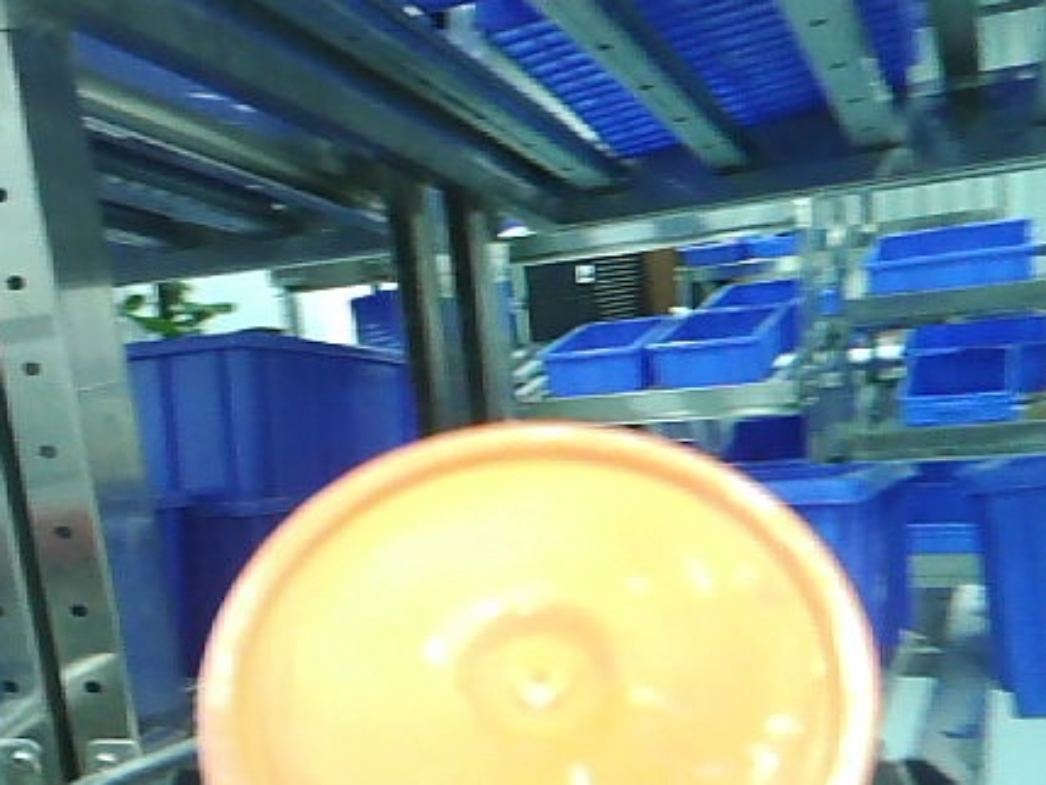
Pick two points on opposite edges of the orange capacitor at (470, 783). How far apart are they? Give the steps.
Real size: about 4.3 cm
Endpoints: (206, 783), (866, 783)
Apparent size = 866 - 206 = 660 px
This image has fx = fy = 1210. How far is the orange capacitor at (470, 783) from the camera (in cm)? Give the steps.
Depth = focal length * real size / apparent size = 1210 * 4.3 / 660 = 7.9 cm
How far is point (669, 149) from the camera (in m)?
1.330
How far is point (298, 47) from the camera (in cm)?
85.9
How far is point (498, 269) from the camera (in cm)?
128.3
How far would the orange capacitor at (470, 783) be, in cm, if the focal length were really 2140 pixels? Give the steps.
Depth = focal length * real size / apparent size = 2140 * 4.3 / 660 = 13.9 cm
